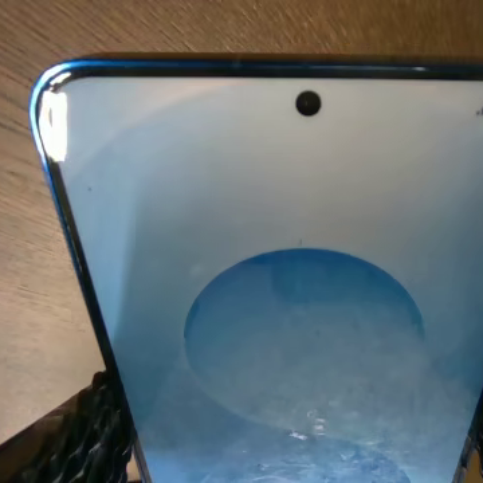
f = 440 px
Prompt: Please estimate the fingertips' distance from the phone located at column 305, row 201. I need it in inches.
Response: Roughly 1.9 inches.

